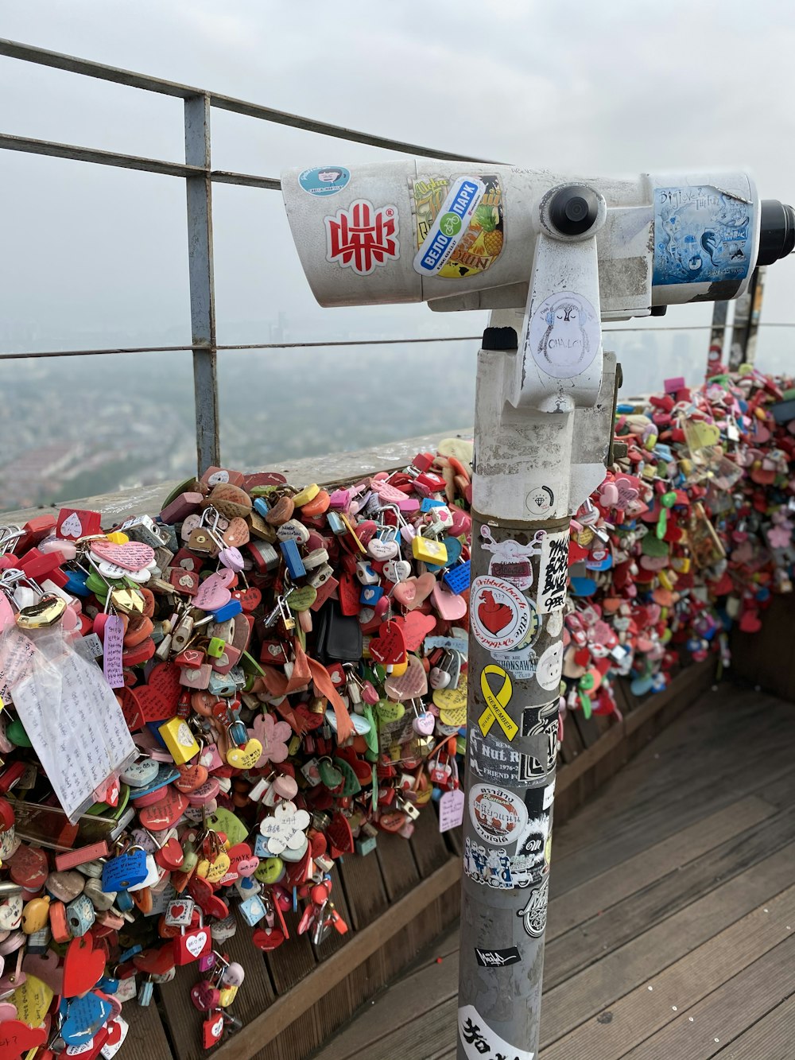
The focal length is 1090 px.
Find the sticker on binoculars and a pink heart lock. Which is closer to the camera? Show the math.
Sticker on binoculars: pixel (457, 225), depth ≈ 92.5 cm
Pink heart lock: pixel (126, 553), depth ≈ 109.2 cm
Depths: 92.5 < 109.2
Closer: sticker on binoculars
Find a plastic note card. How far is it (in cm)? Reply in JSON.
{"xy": [71, 723], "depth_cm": 103.3}
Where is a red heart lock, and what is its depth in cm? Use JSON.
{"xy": [159, 693], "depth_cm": 113.2}
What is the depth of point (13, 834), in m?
1.038
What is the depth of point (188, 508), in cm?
119.5
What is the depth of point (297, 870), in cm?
134.1
